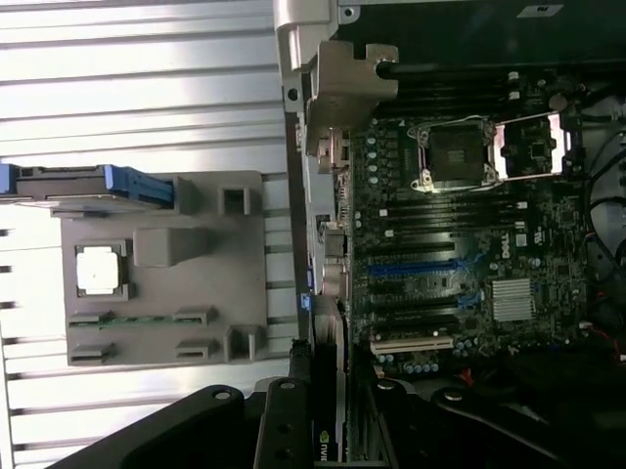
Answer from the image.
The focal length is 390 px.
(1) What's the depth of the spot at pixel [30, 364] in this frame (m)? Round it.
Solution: 0.43 meters
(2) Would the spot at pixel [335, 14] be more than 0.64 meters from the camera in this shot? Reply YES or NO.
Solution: NO
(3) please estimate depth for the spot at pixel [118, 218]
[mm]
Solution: 418 millimeters
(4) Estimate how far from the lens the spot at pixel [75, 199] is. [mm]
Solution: 283 millimeters
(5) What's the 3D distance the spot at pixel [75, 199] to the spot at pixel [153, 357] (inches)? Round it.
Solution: 8 inches
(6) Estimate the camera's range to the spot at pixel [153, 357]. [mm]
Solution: 424 millimeters
